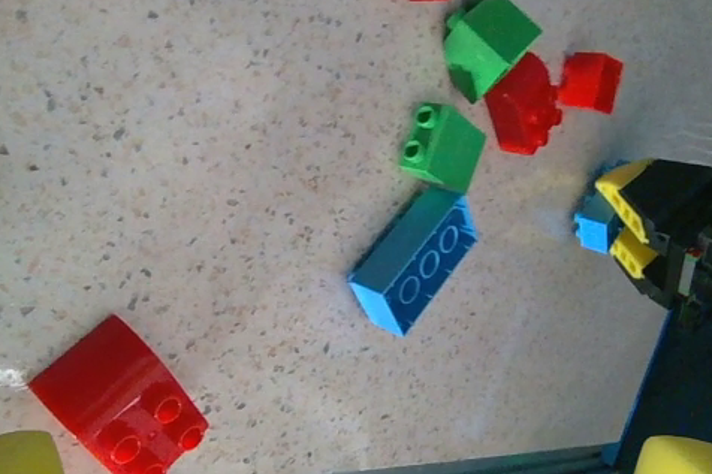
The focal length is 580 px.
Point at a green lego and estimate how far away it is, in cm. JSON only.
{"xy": [489, 36], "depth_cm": 24.9}
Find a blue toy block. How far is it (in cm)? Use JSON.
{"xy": [422, 245], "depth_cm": 25.1}
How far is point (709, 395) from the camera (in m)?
0.71
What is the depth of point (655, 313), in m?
0.67
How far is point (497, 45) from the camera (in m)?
0.25
